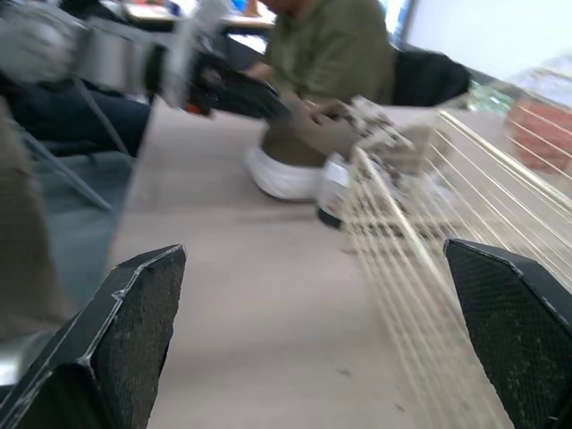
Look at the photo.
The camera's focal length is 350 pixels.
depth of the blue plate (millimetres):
Can't see any blue plate
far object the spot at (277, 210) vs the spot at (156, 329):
spot at (277, 210)
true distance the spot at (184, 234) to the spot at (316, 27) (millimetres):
717
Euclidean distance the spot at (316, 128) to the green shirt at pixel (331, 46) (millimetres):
566
